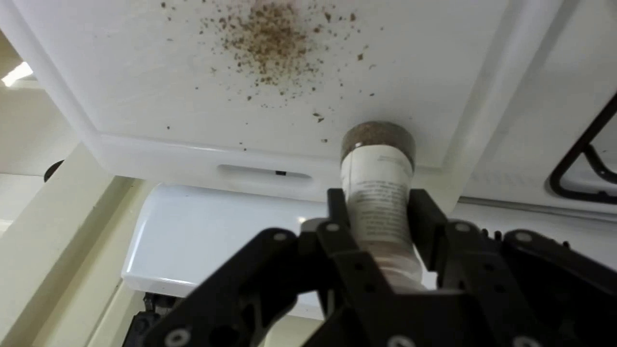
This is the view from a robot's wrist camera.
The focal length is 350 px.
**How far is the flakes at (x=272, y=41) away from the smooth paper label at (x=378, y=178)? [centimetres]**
8.8 cm

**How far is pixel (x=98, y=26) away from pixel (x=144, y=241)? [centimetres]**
20.2 cm

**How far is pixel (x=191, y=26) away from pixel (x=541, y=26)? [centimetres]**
16.6 cm

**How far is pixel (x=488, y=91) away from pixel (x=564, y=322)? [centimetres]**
12.0 cm

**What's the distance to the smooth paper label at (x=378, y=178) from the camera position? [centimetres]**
17.2 cm

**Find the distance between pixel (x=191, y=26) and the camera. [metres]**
0.181 m

